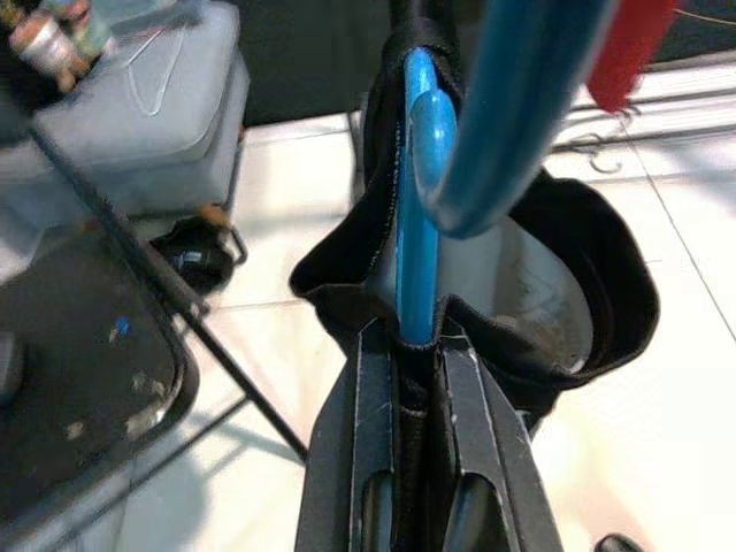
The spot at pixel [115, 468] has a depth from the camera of 51 cm.
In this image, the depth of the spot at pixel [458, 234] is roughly 7 cm.
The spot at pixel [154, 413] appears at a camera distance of 52 cm.
